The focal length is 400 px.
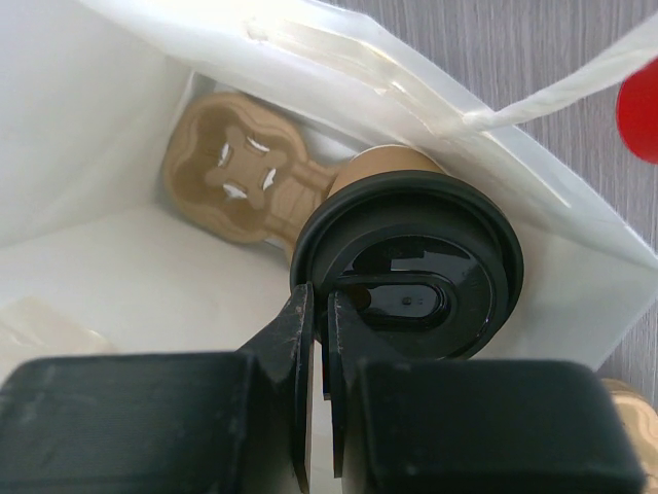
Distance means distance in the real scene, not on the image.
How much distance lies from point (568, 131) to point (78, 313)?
0.384 metres

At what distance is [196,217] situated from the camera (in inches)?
13.77

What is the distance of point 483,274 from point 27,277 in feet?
0.625

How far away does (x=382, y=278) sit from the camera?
13.8cm

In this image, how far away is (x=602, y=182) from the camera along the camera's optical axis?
0.359 m

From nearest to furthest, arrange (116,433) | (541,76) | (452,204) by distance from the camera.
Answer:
(116,433) < (452,204) < (541,76)

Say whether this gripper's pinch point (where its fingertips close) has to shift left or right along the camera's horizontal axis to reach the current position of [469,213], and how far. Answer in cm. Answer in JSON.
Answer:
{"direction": "right", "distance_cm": 5.0}

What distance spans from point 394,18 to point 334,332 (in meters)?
0.310

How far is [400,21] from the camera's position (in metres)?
0.326

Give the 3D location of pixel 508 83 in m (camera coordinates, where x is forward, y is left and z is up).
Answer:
(0.338, -0.151, 0.138)

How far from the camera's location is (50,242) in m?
0.207

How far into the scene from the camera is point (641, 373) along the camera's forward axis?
40.6 centimetres

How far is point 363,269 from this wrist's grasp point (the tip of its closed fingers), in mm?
20

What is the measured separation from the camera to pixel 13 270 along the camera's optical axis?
0.175m

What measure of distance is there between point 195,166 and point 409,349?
0.263m

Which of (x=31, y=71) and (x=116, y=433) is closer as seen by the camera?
(x=116, y=433)

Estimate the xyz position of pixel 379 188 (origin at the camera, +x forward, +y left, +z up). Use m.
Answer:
(0.135, -0.017, 0.019)

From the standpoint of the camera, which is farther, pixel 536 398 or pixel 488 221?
pixel 488 221

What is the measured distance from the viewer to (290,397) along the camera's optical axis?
0.073 meters

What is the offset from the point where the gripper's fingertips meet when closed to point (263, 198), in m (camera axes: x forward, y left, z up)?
(0.209, 0.057, 0.061)

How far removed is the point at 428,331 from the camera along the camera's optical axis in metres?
0.147

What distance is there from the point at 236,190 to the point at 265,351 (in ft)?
0.952

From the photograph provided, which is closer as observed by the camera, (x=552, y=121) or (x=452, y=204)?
(x=452, y=204)

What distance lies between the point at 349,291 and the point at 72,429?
0.371 feet

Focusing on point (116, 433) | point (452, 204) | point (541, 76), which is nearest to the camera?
point (116, 433)

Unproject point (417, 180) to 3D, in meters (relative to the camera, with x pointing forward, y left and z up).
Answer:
(0.133, -0.029, 0.022)

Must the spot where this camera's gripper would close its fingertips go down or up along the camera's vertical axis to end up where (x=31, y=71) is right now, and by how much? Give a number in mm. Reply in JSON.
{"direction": "up", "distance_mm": 88}
